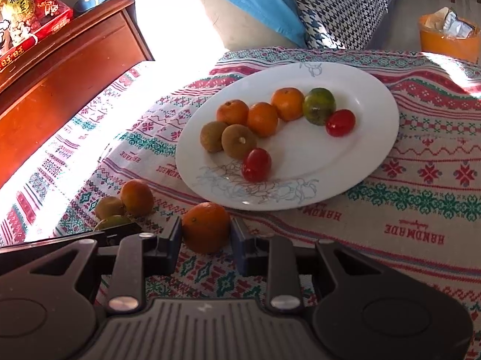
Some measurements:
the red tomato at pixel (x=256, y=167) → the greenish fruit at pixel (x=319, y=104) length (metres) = 0.077
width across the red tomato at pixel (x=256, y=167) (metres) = 0.021
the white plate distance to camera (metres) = 0.190
